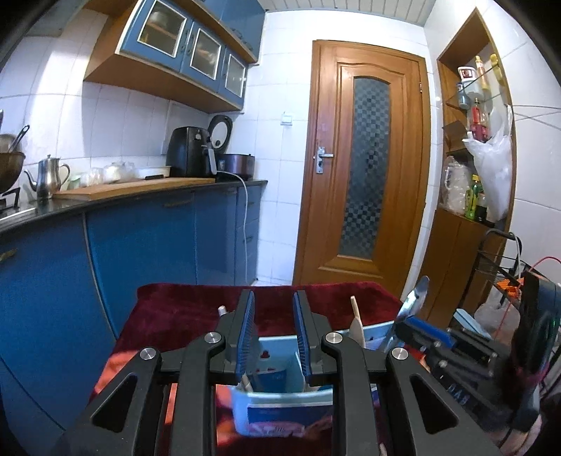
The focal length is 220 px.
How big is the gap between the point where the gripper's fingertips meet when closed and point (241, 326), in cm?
4.6

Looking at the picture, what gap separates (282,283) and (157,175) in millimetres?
1206

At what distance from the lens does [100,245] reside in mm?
418

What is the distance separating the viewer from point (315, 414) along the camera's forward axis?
13.1cm

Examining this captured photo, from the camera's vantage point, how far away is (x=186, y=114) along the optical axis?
3.984 ft

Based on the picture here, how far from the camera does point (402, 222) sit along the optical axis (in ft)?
4.263

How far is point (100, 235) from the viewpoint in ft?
1.361

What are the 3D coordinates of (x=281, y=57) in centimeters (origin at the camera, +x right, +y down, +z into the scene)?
(4.2, -137.0, 119.1)

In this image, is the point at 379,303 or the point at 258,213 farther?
the point at 258,213

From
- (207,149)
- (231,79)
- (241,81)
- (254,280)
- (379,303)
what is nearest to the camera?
(379,303)

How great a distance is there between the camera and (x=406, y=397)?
0.145 ft

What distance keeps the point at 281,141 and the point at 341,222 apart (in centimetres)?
69.2

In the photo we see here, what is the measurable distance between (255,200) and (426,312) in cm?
131.1

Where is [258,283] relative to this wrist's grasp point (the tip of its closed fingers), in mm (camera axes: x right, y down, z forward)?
(-134, 308, 1571)

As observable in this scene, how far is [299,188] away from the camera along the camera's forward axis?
1452 mm

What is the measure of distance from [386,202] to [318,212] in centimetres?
47.6

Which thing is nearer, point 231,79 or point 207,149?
point 207,149

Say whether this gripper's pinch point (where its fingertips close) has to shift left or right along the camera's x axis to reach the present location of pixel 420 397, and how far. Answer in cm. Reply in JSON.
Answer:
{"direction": "right", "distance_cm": 5.1}

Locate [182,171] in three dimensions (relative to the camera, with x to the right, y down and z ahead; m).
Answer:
(-0.469, -0.347, 0.985)

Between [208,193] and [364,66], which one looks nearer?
[208,193]

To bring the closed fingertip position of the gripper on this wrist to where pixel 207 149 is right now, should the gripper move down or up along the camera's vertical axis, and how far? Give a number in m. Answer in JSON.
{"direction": "up", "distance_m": 0.503}

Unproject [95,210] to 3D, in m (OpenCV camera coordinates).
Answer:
(-0.440, -0.072, 0.390)

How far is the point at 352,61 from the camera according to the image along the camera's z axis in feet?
3.487

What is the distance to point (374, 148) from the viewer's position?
1225 millimetres

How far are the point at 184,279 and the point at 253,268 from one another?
835 millimetres

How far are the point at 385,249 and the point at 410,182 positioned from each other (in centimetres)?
50.0

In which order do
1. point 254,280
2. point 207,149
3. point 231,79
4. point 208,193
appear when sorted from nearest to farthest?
point 208,193 < point 207,149 < point 231,79 < point 254,280
